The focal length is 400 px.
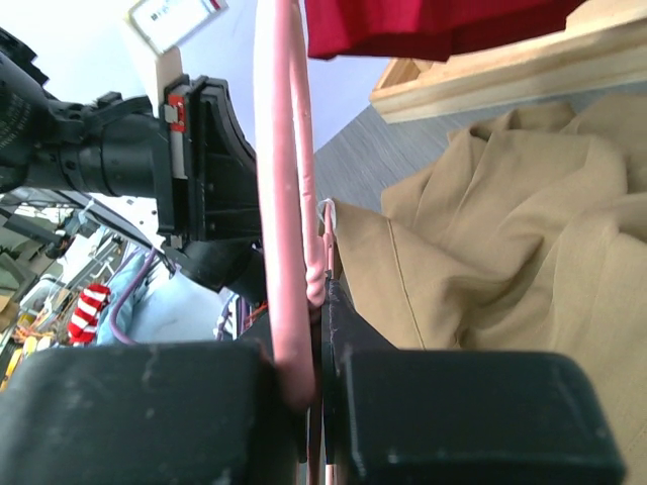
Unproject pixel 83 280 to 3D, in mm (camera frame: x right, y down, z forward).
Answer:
(-798, 127, 1297)

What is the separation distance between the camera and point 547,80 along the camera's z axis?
0.388m

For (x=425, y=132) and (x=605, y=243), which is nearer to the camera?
(x=605, y=243)

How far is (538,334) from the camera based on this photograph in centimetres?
22.4

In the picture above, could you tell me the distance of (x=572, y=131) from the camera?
1.044 feet

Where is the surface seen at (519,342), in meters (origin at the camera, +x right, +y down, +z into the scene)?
(0.114, 0.059, 0.230)

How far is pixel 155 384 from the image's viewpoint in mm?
32

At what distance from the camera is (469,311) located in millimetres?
255

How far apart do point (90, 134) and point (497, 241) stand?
27.6 centimetres

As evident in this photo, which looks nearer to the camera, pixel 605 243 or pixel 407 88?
pixel 605 243

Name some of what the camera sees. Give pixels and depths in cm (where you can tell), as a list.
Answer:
- hanger [278, 152]
- skirt [505, 232]: 28.4 cm

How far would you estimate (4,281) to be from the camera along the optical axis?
389.5 centimetres

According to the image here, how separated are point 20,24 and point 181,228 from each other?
1.441 feet

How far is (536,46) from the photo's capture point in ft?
1.241

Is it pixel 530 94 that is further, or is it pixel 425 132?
pixel 425 132

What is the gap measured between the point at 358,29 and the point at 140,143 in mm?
149

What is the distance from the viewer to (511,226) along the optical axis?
0.285 m

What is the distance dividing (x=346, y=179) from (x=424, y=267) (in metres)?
0.334
